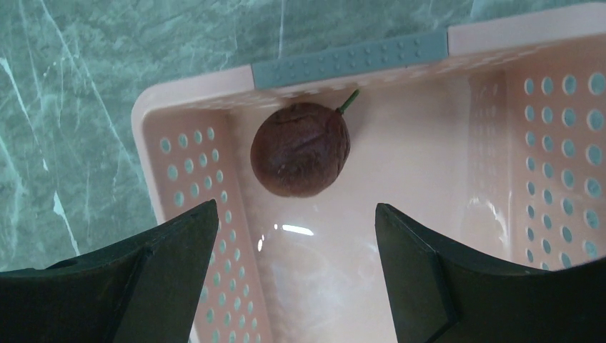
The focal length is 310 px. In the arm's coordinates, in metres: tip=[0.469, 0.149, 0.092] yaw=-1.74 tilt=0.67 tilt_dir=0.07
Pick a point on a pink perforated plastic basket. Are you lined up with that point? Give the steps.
Pink perforated plastic basket: at (478, 136)
Going straight down, the gripper lands at: (309, 190)
Gap right in the image: about 0.103 m
Gap up in the image: about 0.029 m
Image right, in the arm's axes = (cos(yaw), sin(yaw)) = (cos(-1.74), sin(-1.74)) = (-0.168, -0.986)
Image up, in the arm's axes = (-sin(yaw), cos(yaw)) = (0.986, -0.168)
Move = gap right * image right + gap up * image up = 0.103 * (-0.168, -0.986) + 0.029 * (0.986, -0.168) = (0.011, -0.106) m
Goal = tip + move = (0.469, 0.149) + (0.011, -0.106) = (0.480, 0.043) m
Distance to move = sqrt(0.011^2 + (-0.106)^2) = 0.107 m
Lined up (within 0.02 m)? 0.107 >= 0.02, so no
